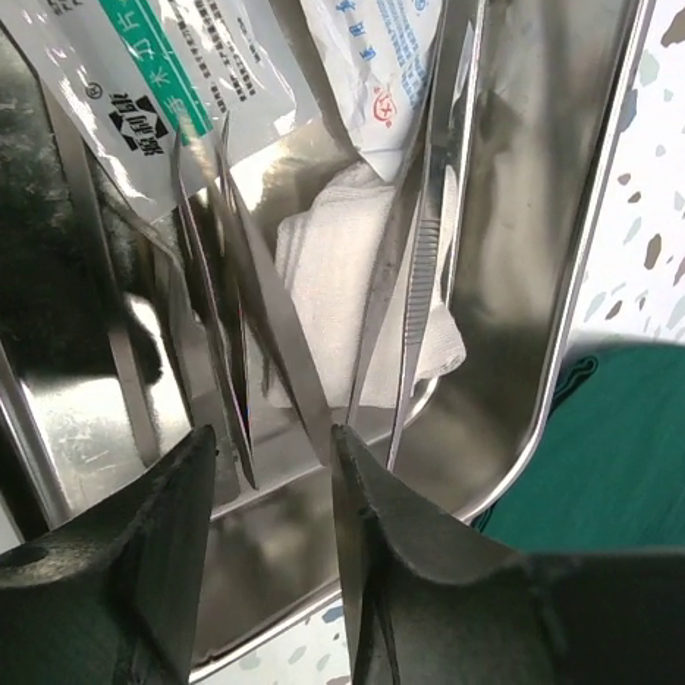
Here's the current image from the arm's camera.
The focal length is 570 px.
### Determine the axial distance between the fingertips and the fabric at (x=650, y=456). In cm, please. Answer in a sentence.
Only counting the approach direction, the fabric at (x=650, y=456) is forward of the fingertip plane by 13.0 centimeters.

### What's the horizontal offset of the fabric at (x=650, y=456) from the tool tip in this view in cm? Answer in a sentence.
The TCP must translate sideways to align with the fabric at (x=650, y=456), by 26.3 centimeters to the right.

